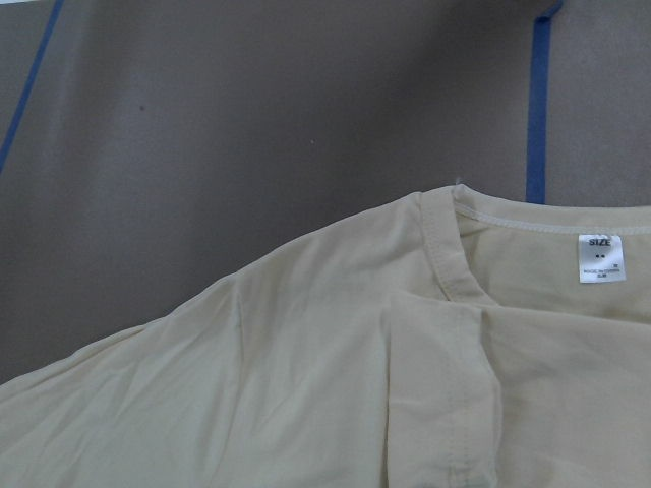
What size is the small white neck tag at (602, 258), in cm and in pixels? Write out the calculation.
Actual size: about 2.5 cm
Opposite edges: (602, 235), (602, 282)
Size in the image = 282 - 235 = 47 px
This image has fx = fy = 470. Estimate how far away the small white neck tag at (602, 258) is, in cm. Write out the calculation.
Distance from the camera = focal length * actual size / size in the image = 470 * 2.5 / 47 = 25.0 cm
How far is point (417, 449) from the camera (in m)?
0.235
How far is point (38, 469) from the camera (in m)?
0.285
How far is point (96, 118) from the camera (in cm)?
36.6
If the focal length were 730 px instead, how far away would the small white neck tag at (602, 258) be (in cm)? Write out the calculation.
Distance from the camera = focal length * actual size / size in the image = 730 * 2.5 / 47 = 38.8 cm
